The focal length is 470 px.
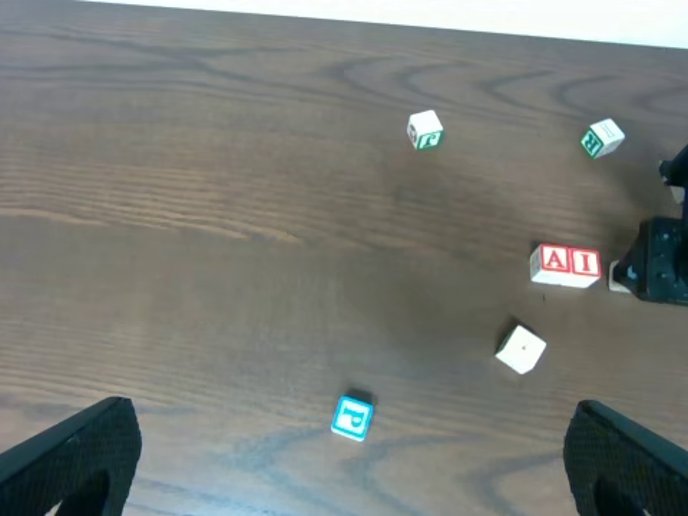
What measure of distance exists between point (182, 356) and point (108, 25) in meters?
0.489

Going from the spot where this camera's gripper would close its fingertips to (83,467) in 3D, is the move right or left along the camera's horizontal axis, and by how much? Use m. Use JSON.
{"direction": "left", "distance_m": 0.043}

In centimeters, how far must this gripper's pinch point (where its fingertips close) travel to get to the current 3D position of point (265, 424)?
36.1

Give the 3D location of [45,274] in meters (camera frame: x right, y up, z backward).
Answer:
(-0.314, -0.017, -0.488)

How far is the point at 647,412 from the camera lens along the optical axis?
1.420 feet

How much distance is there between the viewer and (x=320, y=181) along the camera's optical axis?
53.7 cm

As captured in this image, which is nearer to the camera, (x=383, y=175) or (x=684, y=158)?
(x=684, y=158)

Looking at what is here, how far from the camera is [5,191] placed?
53.0cm

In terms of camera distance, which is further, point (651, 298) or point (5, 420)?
point (5, 420)

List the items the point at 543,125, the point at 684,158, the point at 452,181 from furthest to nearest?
the point at 543,125
the point at 452,181
the point at 684,158

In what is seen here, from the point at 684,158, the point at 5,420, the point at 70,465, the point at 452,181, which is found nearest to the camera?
the point at 70,465

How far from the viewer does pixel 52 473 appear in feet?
0.230

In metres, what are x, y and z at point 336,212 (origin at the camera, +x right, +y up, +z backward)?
(-0.009, 0.050, -0.520)

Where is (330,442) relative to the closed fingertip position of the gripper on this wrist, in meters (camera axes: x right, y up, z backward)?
(-0.012, -0.133, -0.327)

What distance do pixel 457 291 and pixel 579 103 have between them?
31.2 centimetres

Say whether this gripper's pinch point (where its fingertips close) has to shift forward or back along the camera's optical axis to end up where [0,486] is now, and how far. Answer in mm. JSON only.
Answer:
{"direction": "back", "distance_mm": 35}

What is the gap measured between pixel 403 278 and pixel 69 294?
34.6 centimetres

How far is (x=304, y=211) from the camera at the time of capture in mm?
521

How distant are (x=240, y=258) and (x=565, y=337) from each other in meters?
0.343

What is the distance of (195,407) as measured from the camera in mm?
434

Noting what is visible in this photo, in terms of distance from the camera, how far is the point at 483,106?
1.916 ft

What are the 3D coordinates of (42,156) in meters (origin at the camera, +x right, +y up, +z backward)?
(-0.357, 0.120, -0.550)

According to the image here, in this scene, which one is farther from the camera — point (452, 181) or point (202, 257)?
point (452, 181)

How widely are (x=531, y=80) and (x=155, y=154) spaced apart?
0.482m

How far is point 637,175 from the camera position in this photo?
0.543 metres

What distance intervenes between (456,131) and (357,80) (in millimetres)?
144

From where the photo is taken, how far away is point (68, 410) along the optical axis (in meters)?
0.432
